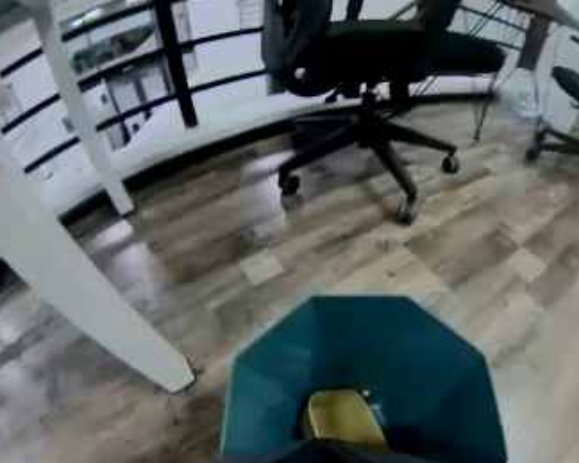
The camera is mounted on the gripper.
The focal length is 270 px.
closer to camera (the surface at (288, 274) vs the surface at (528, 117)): The surface at (288, 274).
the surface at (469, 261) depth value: 0.617 m.
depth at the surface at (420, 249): 0.664 m.
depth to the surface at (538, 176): 0.949 m.
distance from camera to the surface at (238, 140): 1.203 m.
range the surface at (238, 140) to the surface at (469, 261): 1.013 m.
